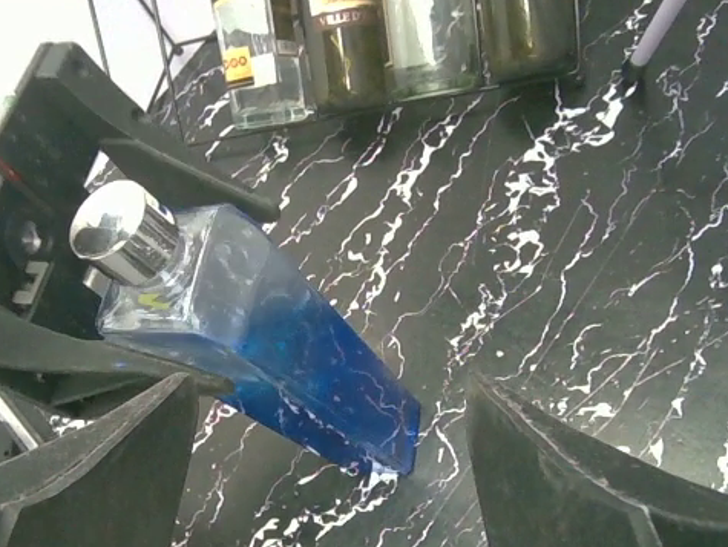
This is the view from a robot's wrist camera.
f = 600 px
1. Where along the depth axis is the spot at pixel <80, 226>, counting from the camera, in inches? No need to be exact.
about 9 in
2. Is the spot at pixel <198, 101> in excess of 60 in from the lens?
no
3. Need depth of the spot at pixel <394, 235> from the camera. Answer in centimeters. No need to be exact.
about 55 cm
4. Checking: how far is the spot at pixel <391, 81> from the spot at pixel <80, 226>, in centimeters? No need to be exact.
about 40 cm
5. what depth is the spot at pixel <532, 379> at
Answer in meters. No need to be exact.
about 0.44 m
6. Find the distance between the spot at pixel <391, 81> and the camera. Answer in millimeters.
about 570 mm
